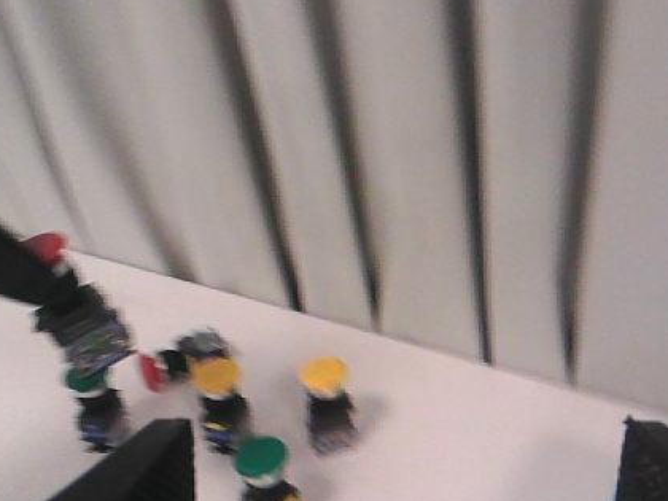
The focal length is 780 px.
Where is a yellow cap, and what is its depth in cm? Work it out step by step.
Pixel: (323, 376)
Edges: (299, 374), (345, 374)
Apparent size = 345 − 299 = 46 px
Actual size ≈ 3.8 cm
Depth = focal length × actual size / apparent size = 780 × 3.8 / 46 = 64.4 cm
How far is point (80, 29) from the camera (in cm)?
77.6
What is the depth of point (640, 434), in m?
0.109
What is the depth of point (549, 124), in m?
0.579
